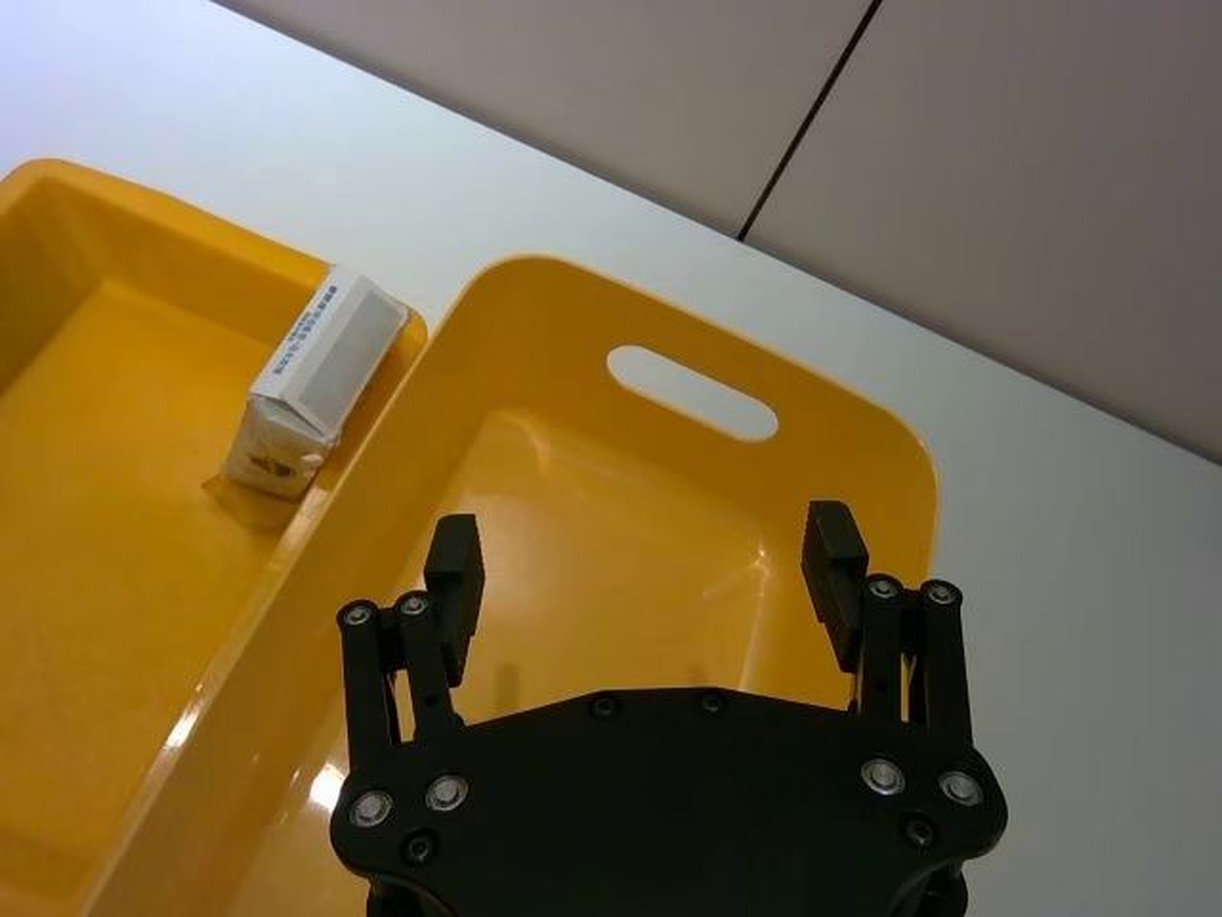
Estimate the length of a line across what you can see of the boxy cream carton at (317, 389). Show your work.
True size ≈ 3.1 cm
Edge pixels: (268, 361), (351, 408)
Size in pixels = √((351 − 268)² + (408 − 361)²) = 95 px
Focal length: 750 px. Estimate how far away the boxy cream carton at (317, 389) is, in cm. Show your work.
Distance from the camera = focal length × true size ÷ size in pixels = 750 × 3.1 ÷ 95 = 24.5 cm
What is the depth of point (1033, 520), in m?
0.448
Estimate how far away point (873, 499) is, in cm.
31.5
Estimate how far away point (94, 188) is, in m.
0.304
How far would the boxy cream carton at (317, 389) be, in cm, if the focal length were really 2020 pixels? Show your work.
Distance from the camera = focal length × true size ÷ size in pixels = 2020 × 3.1 ÷ 95 = 65.9 cm
